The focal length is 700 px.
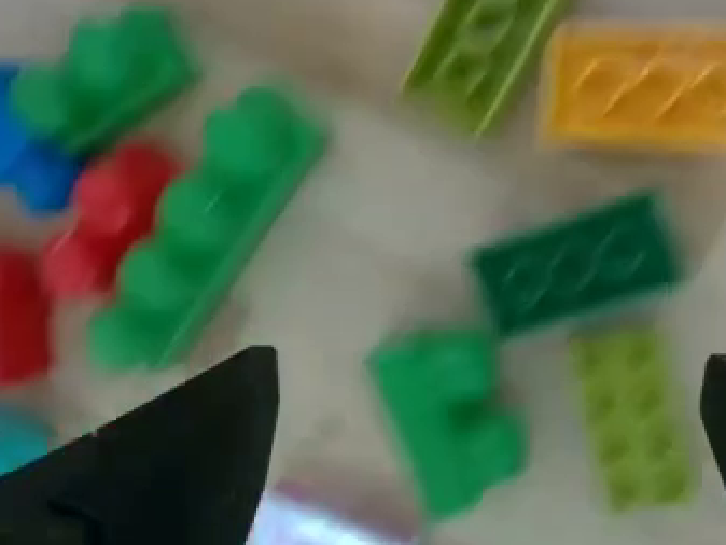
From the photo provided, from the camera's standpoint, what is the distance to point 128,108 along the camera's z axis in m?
0.272

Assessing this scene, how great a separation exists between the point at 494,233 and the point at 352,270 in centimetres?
5.8

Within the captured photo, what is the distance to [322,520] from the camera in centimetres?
27.7

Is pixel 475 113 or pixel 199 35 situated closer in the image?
pixel 475 113

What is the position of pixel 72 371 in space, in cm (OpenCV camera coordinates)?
(-13.3, 4.6, 33.7)

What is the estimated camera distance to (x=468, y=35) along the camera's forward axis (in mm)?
213

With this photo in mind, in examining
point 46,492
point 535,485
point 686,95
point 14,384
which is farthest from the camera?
point 14,384

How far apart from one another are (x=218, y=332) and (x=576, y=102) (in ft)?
0.571

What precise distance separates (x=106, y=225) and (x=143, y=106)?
4.8cm

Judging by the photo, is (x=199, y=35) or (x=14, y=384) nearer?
(x=199, y=35)

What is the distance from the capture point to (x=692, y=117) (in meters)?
0.194

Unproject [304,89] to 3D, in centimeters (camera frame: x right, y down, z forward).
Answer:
(-2.1, -6.8, 26.3)

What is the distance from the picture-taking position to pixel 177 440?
0.076 meters

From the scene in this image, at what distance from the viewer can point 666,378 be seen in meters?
0.223

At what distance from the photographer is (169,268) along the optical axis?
261 mm

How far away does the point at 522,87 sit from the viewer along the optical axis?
0.231 metres

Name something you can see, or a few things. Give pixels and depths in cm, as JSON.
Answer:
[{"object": "yellow brick", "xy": [664, 85], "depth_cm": 19.6}]

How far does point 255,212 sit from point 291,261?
30mm
